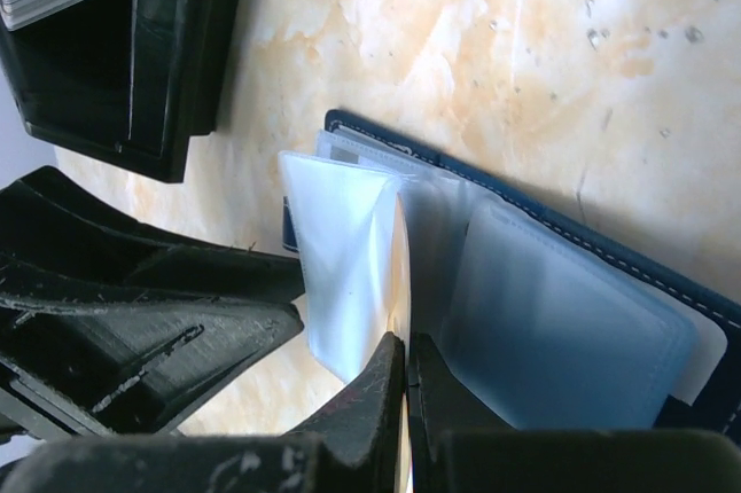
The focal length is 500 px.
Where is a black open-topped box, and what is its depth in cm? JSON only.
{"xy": [115, 65], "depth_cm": 26.5}
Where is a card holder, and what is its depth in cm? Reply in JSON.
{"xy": [726, 409], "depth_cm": 10.0}
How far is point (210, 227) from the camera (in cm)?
29.7
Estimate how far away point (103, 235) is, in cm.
19.8
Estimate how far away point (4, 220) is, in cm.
18.4
